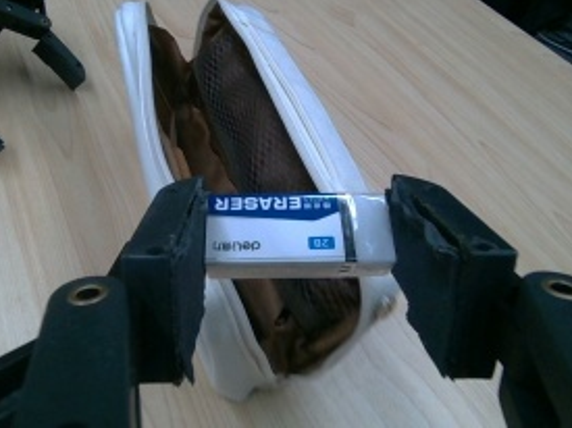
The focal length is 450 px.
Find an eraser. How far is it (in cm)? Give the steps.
Position in the image: (294, 233)
Endpoints: (299, 193), (300, 276)
Apparent size = √((300 - 299)² + (276 - 193)²) = 83 px
True size ≈ 1.7 cm
Distance = focal length · true size / apparent size = 450 · 1.7 / 83 = 9.2 cm
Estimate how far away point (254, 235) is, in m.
0.089
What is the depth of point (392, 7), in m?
0.488
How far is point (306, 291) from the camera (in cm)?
19.0
